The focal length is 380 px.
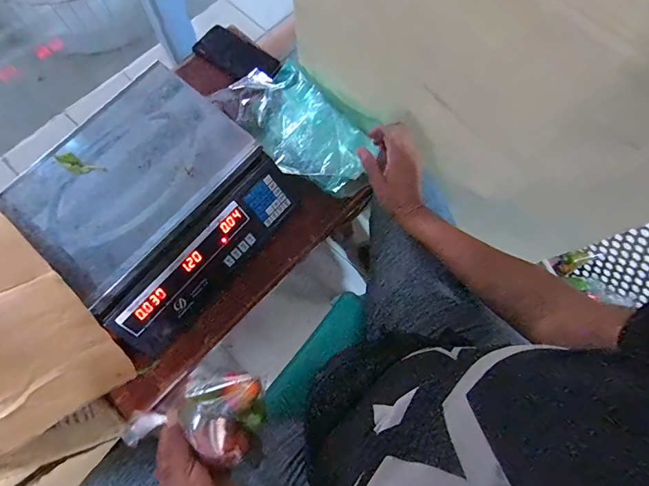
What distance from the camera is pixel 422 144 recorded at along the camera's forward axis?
1.972 feet

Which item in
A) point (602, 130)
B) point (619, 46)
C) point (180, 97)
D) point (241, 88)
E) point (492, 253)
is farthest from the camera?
point (241, 88)

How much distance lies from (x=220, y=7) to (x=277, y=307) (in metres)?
0.972

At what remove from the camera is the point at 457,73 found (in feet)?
1.493

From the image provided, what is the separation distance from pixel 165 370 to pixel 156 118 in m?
0.384

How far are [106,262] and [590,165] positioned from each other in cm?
59.5

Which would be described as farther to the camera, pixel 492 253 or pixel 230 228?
pixel 230 228

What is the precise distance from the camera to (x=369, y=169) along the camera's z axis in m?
0.539

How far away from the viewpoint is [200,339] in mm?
586

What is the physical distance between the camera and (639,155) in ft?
1.216

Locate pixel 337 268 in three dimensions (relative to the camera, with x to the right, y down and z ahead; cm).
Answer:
(3.5, 7.0, 104.1)

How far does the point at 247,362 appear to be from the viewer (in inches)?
33.44

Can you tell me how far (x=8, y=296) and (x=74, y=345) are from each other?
93 mm

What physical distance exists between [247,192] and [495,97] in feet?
1.152

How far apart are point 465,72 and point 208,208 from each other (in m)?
0.376

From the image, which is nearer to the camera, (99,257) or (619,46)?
(619,46)

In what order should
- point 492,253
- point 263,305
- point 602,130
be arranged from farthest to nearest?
point 263,305, point 492,253, point 602,130

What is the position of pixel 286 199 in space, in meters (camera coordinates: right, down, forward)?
(-0.063, -0.071, 0.623)

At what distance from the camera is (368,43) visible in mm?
523

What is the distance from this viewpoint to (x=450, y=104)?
50.2cm

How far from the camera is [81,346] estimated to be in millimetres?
399

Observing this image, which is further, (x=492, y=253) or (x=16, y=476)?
(x=492, y=253)

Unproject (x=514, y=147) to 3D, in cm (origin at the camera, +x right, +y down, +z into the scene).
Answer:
(23.1, -11.6, 48.0)
